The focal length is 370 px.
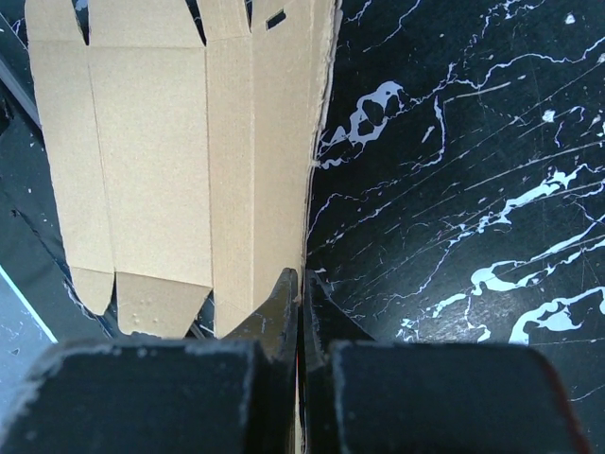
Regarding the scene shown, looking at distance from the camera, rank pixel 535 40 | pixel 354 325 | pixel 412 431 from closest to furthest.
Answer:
1. pixel 412 431
2. pixel 354 325
3. pixel 535 40

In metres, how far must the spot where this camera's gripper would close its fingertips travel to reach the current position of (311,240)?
0.110

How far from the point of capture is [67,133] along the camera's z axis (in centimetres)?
28.8

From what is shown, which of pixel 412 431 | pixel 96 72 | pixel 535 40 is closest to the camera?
pixel 412 431

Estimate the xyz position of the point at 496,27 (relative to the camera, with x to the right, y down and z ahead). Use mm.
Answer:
(105, -112, 202)

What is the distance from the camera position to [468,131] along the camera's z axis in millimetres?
217

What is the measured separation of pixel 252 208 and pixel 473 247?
5.82 inches

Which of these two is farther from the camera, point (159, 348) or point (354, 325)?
point (354, 325)

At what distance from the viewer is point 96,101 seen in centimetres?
27.3

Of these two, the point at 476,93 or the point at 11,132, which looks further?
the point at 11,132

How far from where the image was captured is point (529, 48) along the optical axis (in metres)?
0.200

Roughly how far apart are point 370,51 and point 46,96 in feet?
0.818

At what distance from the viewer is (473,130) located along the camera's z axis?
0.710ft

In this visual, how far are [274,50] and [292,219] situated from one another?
0.356 ft

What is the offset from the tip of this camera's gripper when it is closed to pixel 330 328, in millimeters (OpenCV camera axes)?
(7, 4, -62)

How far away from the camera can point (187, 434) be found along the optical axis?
0.032 metres

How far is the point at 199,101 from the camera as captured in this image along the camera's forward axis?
9.94 inches

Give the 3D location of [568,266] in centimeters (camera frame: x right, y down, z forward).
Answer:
(15.7, 2.1, 21.9)

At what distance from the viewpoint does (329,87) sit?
231 mm

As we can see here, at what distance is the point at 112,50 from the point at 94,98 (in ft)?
0.127

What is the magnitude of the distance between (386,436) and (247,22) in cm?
25.3

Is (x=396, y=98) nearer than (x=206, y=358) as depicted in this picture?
No

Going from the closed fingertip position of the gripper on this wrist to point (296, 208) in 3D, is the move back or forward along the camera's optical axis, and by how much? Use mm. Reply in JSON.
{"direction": "forward", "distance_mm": 102}

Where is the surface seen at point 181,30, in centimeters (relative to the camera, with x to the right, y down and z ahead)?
(-8.3, -13.3, 24.4)

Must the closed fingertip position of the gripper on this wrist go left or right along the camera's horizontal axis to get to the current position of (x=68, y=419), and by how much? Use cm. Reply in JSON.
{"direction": "left", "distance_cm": 1.8}

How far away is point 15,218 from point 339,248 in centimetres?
28.8

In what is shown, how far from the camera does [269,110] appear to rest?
0.241 metres
